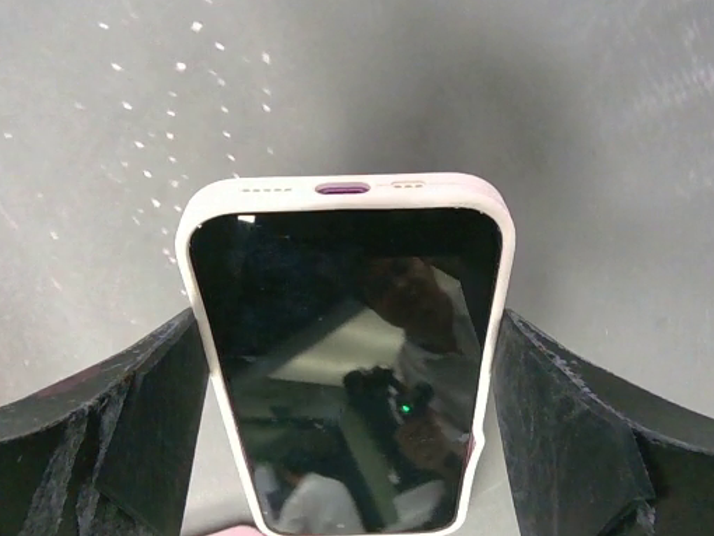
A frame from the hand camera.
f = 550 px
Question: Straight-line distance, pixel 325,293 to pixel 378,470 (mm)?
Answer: 66 mm

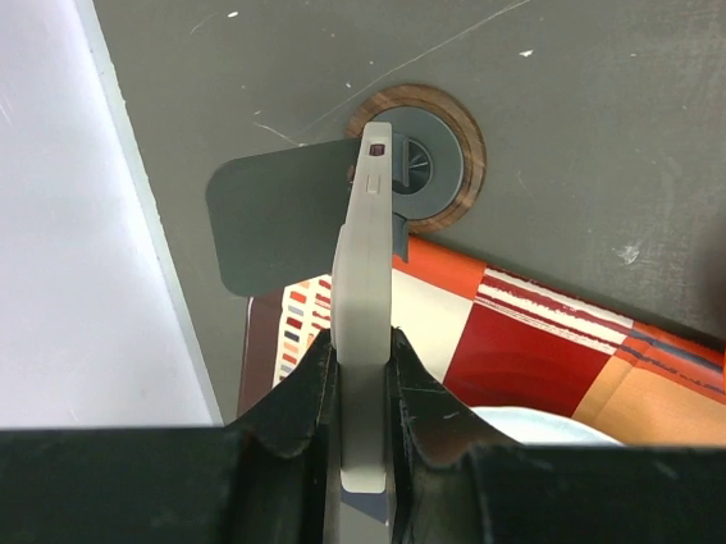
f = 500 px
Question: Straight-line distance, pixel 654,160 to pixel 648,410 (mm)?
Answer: 163 mm

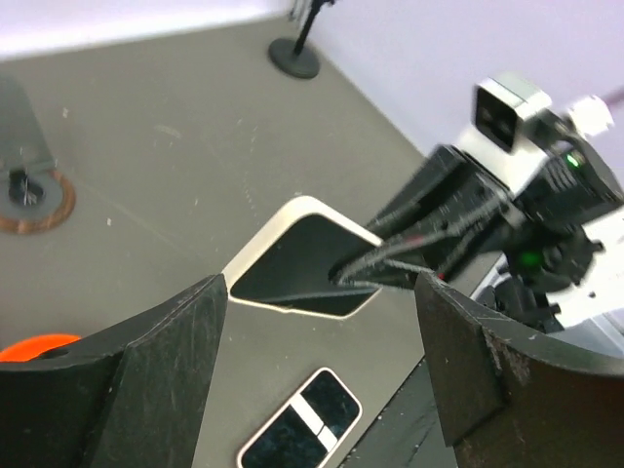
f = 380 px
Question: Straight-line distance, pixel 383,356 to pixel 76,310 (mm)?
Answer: 382 mm

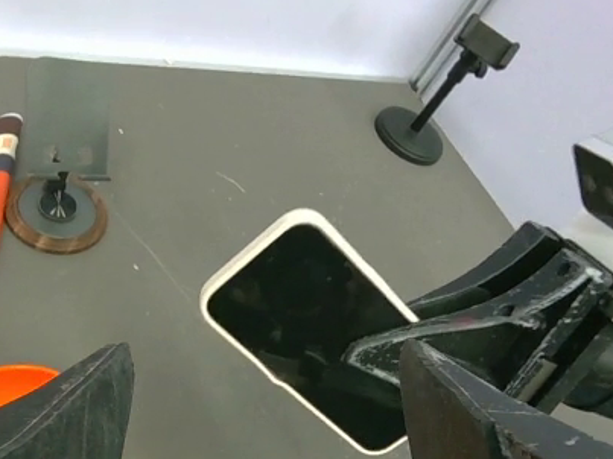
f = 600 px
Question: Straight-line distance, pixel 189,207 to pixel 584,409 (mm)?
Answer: 431 mm

